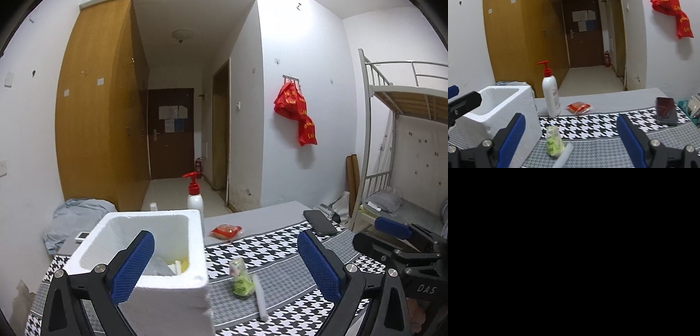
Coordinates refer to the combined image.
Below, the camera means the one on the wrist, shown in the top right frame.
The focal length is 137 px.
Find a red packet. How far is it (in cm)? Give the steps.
Location: (578, 107)
Edges: (567, 109), (590, 106)
Span in pixels = sqrt((590 - 567)^2 + (109 - 106)^2) = 23 px
True span ≈ 8.8 cm
Depth = focal length * true span / span in pixels = 137 * 8.8 / 23 = 52.4 cm
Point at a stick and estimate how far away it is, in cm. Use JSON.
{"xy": [561, 160], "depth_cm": 27.2}
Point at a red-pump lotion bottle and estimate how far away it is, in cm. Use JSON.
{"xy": [551, 96], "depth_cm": 45.2}
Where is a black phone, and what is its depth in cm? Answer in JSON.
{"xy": [665, 111], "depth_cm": 37.2}
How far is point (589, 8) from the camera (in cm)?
351.8
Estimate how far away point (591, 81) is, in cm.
289.1
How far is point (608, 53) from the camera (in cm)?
372.7
